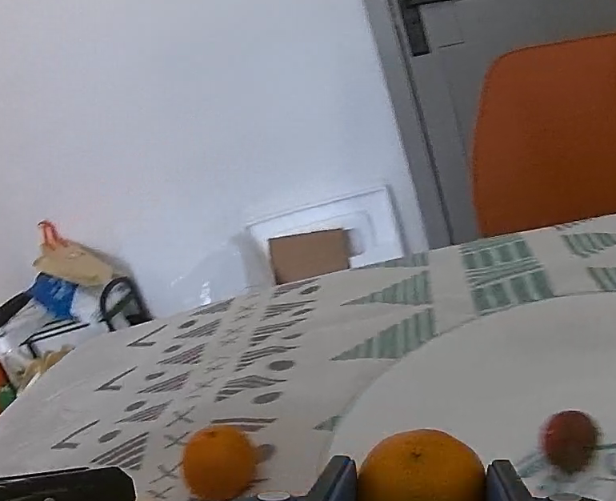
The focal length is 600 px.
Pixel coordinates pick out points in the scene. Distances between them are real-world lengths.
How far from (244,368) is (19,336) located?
1.905m

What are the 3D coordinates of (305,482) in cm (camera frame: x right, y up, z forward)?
(-0.4, -11.7, 28.8)

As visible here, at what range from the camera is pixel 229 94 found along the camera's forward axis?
1789mm

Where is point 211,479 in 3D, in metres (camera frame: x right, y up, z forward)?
(-0.054, -0.117, 0.293)

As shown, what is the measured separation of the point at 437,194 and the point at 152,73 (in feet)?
3.199

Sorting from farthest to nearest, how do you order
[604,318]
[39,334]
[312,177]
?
[39,334]
[312,177]
[604,318]

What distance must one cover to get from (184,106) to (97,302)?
67.4cm

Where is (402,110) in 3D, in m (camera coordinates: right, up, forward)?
(0.261, 0.407, 1.678)

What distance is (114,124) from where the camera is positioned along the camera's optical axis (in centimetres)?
189.8

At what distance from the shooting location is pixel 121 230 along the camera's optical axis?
6.621ft

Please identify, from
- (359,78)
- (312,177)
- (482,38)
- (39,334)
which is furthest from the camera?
(39,334)

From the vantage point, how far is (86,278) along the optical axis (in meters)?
1.922

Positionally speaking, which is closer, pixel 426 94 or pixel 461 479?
pixel 461 479

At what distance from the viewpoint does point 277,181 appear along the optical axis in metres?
1.845

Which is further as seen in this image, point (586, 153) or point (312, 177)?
point (312, 177)

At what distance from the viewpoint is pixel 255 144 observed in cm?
182.1

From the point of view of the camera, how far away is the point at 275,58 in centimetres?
172.1

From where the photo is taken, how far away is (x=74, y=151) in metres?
1.960

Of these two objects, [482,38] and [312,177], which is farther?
[312,177]

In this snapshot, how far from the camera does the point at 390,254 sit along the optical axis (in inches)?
71.06

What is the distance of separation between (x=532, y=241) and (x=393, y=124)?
1271 mm

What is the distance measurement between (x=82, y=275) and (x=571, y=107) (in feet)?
5.448

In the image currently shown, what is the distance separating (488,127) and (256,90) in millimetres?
1173
